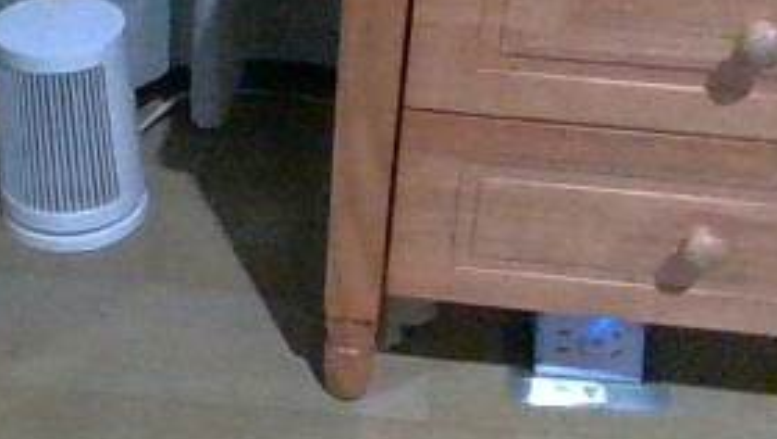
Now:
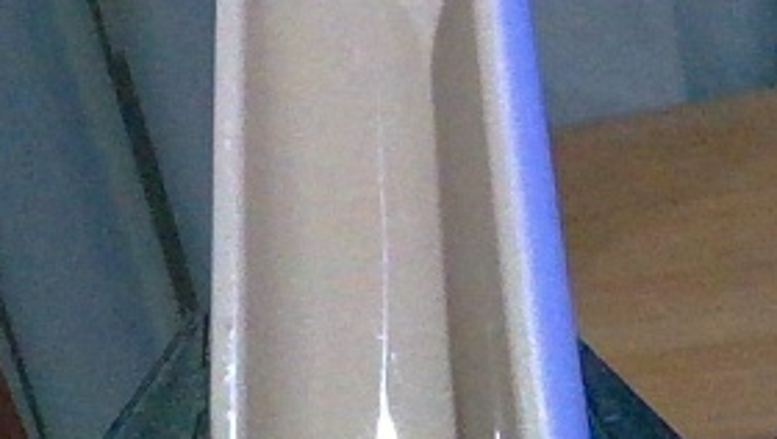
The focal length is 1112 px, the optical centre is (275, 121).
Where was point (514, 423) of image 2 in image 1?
moved
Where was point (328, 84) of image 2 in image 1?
out of view
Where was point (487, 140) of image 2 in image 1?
out of view
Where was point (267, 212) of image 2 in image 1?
out of view
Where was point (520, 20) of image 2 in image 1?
out of view
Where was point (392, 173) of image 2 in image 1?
out of view
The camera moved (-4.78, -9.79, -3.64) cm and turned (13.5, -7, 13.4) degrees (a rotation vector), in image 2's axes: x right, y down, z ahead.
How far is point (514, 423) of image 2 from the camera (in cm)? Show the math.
In image 1: it moved, so can't triangulate
Estimated depth ≈ 7.7 cm
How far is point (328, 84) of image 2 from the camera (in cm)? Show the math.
In image 1: out of view, so can't triangulate
Estimated depth ≈ 10.8 cm
